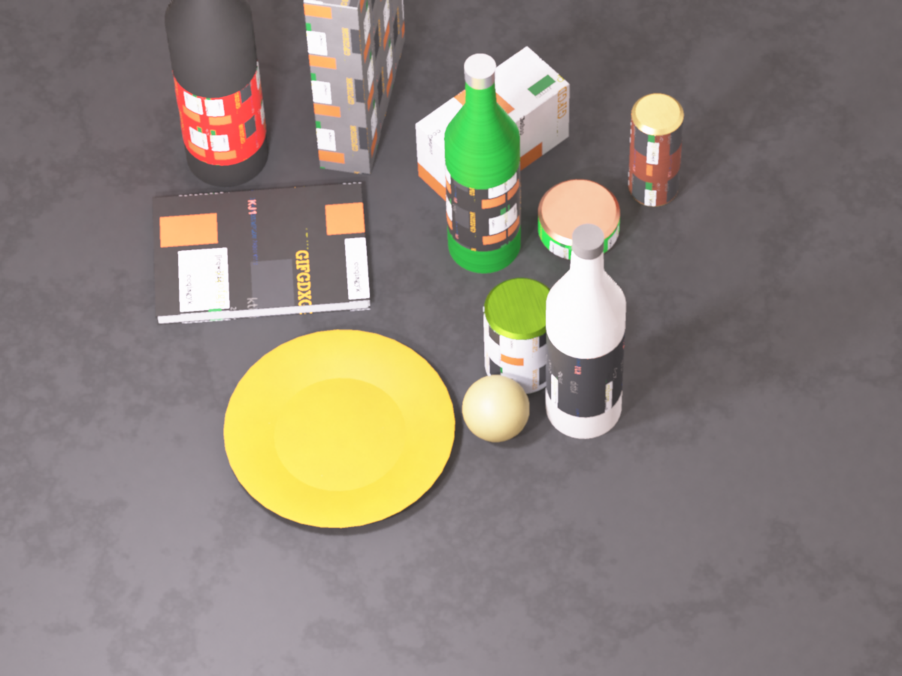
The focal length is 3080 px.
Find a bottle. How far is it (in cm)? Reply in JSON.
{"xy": [585, 342], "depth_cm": 294.1}
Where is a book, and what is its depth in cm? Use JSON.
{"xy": [259, 254], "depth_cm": 320.2}
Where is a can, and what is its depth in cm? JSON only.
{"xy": [655, 149], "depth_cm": 315.4}
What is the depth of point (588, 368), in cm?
298.0
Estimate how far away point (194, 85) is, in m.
3.126
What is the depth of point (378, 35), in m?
3.189
